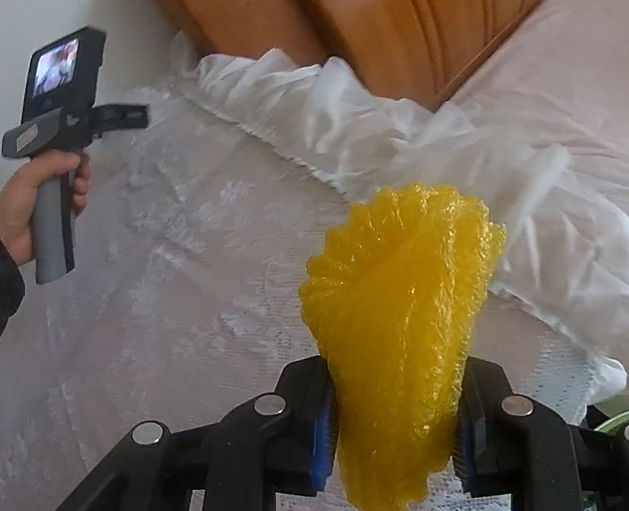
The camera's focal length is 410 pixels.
What is the direct line distance between the point at x=82, y=309 and the point at x=406, y=437 (cm)? Answer: About 35.7cm
Is the distance from the camera to the point at x=241, y=325 greater than the distance to the point at x=606, y=149? True or false? Answer: False
Distance from camera: which is greater, the point at x=624, y=285 or the point at x=82, y=309? Answer: The point at x=82, y=309
What's the distance from my viewpoint to the point at x=263, y=266 (cm)? Answer: About 27.5cm
The point at x=167, y=408 further away than the point at x=406, y=437? True or false? Answer: True
